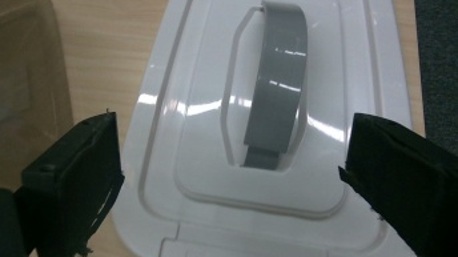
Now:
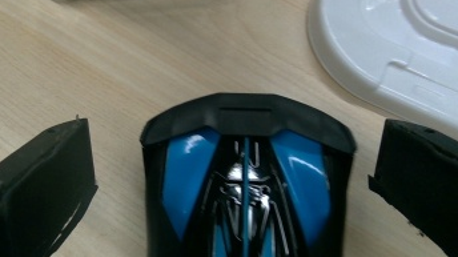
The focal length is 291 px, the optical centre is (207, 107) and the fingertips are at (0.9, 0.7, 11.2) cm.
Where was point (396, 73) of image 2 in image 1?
[171, 245]
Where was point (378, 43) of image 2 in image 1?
[154, 223]
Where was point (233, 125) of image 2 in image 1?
out of view
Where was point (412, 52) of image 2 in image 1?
[179, 223]
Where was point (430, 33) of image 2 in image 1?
[197, 198]
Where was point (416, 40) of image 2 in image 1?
[188, 207]
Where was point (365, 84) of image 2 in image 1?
out of view
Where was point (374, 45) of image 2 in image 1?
[152, 227]
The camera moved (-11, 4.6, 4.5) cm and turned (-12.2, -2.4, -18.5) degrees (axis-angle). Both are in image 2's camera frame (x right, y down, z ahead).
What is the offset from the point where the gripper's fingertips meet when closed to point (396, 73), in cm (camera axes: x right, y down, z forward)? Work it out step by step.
Same point in image 1: (171, 245)
Lens distortion: small
Without the rotation = (171, 245) rotated by (12.2, 2.4, 18.5) degrees = (156, 161)
Shift in x = 156 - 396 = -240 px
Pixels from centre = 156 - 207 = -51 px
Depth = (focal length · move right - pixels from centre · move ahead) / shift = (291 · (-11) - (-51) · 4.5) / (-240) = (-3201 - (-229.5)) / (-240) = -2971.5 / (-240) = 12.4 cm
Right of the camera = (x - centre x) · depth / focal length = (396 - 207) · 12.4 / 291 = 8.1 cm
Down from the camera = (y - centre y) · depth / focal length = (73 - 107) · 12.4 / 291 = -1.4 cm
Offset = (right, down, depth) - fingertips = (8.1, -1.4, 12.4) - (0.9, 0.7, 11.2) = (7.2, -2.1, 1.2) cm
Would closing now pinch that exact spot? no
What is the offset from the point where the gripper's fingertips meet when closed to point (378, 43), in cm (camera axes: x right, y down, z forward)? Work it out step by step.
Same point in image 1: (154, 223)
Lens distortion: small
Without the rotation = (154, 223) rotated by (12.2, 2.4, 18.5) degrees = (146, 137)
Shift in x = 146 - 378 = -232 px
Pixels from centre = 146 - 207 = -61 px
Depth = (focal length · move right - pixels from centre · move ahead) / shift = (291 · (-11) - (-61) · 4.5) / (-232) = (-3201 - (-274.5)) / (-232) = -2926.5 / (-232) = 12.6 cm
Right of the camera = (x - centre x) · depth / focal length = (378 - 207) · 12.6 / 291 = 7.4 cm
Down from the camera = (y - centre y) · depth / focal length = (43 - 107) · 12.6 / 291 = -2.8 cm
Offset = (right, down, depth) - fingertips = (7.4, -2.8, 12.6) - (0.9, 0.7, 11.2) = (6.5, -3.5, 1.4) cm
Would closing now pinch that exact spot? no
